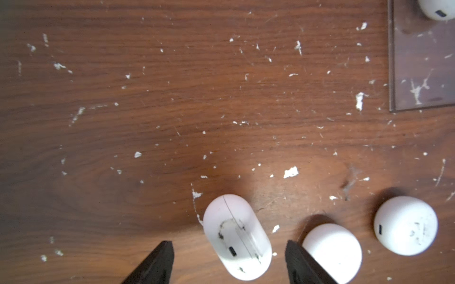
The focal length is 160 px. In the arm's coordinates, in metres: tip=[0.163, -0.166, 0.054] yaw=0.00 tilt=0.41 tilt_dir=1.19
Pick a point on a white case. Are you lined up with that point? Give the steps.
White case: at (238, 237)
Going straight down, the gripper lands at: (224, 231)
Gap right in the picture ~ 0.008 m
Gap up in the picture ~ -0.004 m
Picture right, in the arm's axes = (cos(yaw), sin(yaw)) = (cos(0.00), sin(0.00)) = (1.000, 0.000)
Picture up, in the arm's axes = (-sin(yaw), cos(yaw)) = (0.000, 1.000)
Move = gap right * picture right + gap up * picture up = 0.008 * (1.000, 0.000) + (-0.004) * (0.000, 1.000) = (0.008, -0.004) m
New position = tip + move = (0.163, -0.166) + (0.008, -0.004) = (0.171, -0.170) m
Distance to move = sqrt(0.008**2 + (-0.004)**2) = 0.009 m
Lined up (within 0.02 m)? 0.009 < 0.02, so yes
